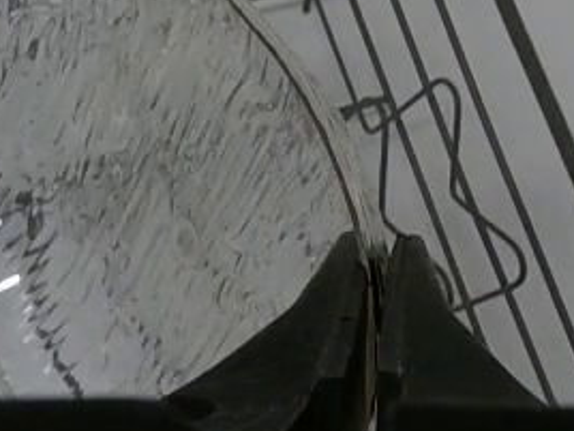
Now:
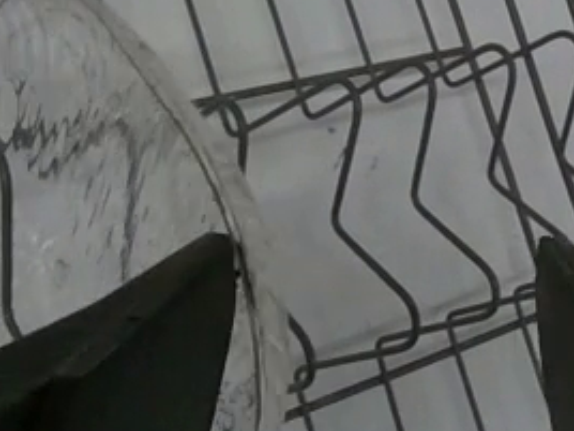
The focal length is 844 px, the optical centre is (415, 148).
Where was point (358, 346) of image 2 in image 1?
hidden
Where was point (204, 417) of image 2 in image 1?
on the gripper
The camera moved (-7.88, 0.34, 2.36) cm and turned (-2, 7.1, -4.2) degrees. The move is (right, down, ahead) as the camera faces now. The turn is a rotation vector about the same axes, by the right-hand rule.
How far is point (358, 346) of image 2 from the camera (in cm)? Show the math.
In image 1: hidden, so can't triangulate
Depth by eye ≈ 30.8 cm
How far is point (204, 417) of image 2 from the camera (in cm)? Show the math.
In image 1: it moves with the camera, so can't triangulate
Depth by eye ≈ 12.6 cm
